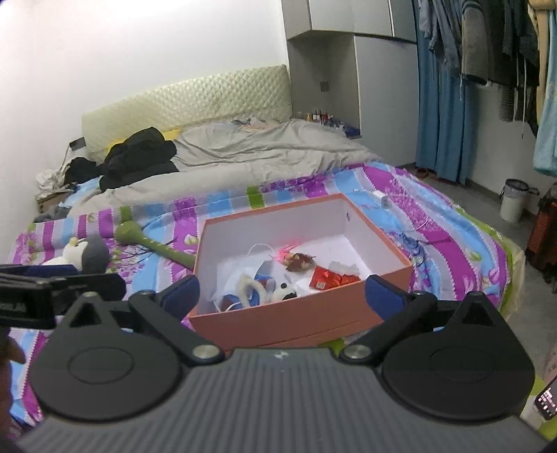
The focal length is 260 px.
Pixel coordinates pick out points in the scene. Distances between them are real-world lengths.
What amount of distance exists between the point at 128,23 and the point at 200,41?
720 millimetres

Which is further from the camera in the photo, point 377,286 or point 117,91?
point 117,91

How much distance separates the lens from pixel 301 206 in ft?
1.998

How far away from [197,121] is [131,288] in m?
1.740

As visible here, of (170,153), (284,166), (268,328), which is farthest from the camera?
(170,153)

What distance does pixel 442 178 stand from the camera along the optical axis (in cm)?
211.2

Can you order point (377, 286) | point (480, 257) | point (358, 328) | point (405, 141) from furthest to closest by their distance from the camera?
point (405, 141)
point (480, 257)
point (358, 328)
point (377, 286)

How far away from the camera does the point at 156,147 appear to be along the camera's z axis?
1.211 m

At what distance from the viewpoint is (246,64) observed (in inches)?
76.72

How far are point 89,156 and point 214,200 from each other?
1795mm

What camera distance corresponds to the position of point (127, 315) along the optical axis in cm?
8.0

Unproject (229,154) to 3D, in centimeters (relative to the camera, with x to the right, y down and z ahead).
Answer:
(-24.3, -30.3, 118.7)

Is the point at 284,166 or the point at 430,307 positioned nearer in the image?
the point at 430,307

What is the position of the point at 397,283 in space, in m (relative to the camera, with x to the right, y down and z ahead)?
(0.173, 0.097, 0.348)

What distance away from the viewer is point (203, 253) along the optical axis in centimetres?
50.2

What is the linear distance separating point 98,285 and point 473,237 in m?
0.708

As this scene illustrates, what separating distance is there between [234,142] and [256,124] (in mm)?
304

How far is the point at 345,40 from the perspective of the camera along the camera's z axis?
1.696 m

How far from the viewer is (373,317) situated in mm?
366

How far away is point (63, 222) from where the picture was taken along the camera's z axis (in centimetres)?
77.8

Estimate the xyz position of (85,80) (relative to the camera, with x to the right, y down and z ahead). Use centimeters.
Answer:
(-171.0, -120.2, 152.6)

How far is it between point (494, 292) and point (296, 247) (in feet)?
1.637

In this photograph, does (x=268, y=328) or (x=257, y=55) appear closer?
(x=268, y=328)
